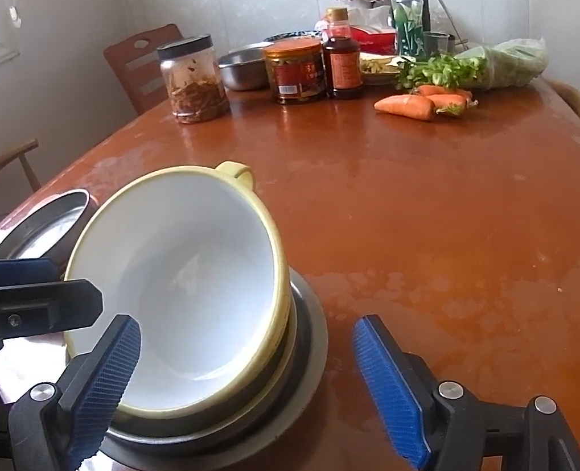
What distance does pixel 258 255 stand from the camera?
0.16 meters

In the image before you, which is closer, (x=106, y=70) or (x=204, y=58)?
(x=204, y=58)

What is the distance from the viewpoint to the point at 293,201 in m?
0.33

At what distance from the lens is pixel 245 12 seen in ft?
3.78

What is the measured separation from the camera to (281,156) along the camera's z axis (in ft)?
1.33

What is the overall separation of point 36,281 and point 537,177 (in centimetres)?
45.3

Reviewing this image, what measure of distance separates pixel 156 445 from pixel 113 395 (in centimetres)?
4.4

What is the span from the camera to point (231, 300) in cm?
16.2

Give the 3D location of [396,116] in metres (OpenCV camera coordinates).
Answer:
(0.153, -0.165, 0.461)

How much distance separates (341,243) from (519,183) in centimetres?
21.4

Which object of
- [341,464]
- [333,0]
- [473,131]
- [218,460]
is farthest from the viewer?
[333,0]

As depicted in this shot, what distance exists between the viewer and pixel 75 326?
11.2cm

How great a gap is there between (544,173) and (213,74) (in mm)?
492

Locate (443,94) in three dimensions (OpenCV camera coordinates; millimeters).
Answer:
(224, -197, 440)

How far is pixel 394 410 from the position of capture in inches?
3.30

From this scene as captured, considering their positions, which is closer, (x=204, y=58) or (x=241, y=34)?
(x=204, y=58)

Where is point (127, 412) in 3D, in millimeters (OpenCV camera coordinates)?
(-62, 70, 115)

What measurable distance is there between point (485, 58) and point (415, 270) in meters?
0.46

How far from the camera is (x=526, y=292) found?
0.21 metres

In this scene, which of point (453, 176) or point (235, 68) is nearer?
point (453, 176)

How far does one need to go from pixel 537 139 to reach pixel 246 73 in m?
0.51

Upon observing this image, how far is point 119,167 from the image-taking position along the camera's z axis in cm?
45.2

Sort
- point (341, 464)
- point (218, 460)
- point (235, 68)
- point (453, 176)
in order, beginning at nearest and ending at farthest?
point (218, 460), point (341, 464), point (453, 176), point (235, 68)
